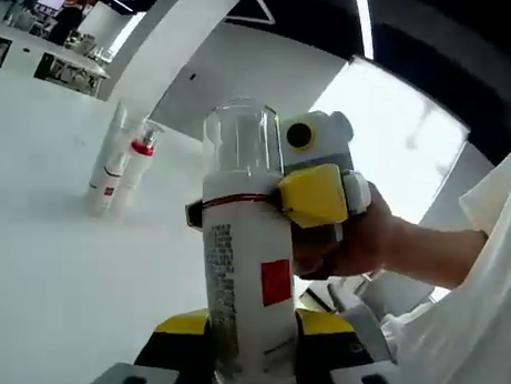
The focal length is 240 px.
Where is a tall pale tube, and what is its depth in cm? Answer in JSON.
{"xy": [246, 233], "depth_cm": 8.6}
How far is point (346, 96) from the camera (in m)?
2.442
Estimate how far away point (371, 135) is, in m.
2.321
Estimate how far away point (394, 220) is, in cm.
19.4
